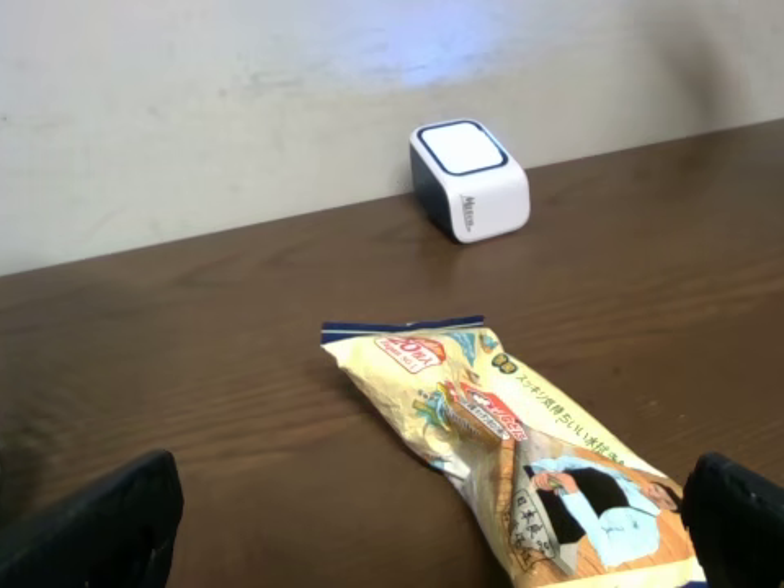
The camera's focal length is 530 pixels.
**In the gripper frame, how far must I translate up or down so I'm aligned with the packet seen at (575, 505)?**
down 8.9 centimetres

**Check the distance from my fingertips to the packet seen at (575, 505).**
13.0 centimetres

